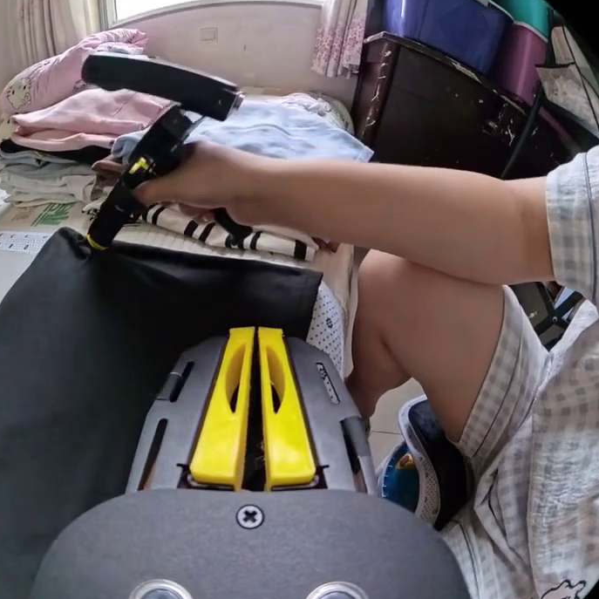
<question>How far off is the spot at (85, 327) from the spot at (414, 142)? (Unit: mm) Format: JSON</question>
<answer>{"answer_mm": 1013}</answer>
<question>How far back is the spot at (162, 244) relative to the spot at (291, 513), as seen by the camera? (Unit: mm) Format: JSON</question>
<answer>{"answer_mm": 241}</answer>
<question>Work out how far the spot at (85, 327) is from the camera's viewpoint. (Unit: mm) Format: JSON</question>
<answer>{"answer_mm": 170}</answer>
<question>How much distance lies between the spot at (291, 513) and the spot at (199, 419), point to point? (Unit: mm) Format: JSON</question>
<answer>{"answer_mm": 41}</answer>
<question>From where this photo was taken, how far away is the spot at (199, 419)? (Unit: mm) Format: JSON</question>
<answer>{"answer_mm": 66}</answer>
<question>I need to know: is the spot at (205, 313) over 500 mm from the camera? Format: JSON</question>
<answer>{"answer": false}</answer>
<question>What's the depth of the spot at (414, 142) in this frame? (Unit: mm) Format: JSON</question>
<answer>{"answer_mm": 729}</answer>
